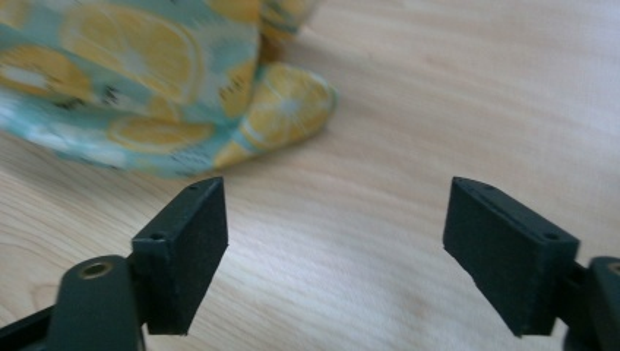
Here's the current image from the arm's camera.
(1) Determine the additional camera distance of the cloth located at (285, 110) over the point at (275, 307). (in centimeters) Just the number.
Solution: 3.0
(2) Determine the additional camera distance of the point at (31, 240) over the point at (180, 227). (in centimeters) Just the number.
Solution: 9.5
(3) Determine the additional camera distance of the point at (424, 120) over the point at (358, 280). (in centimeters) Just the number.
Solution: 4.2
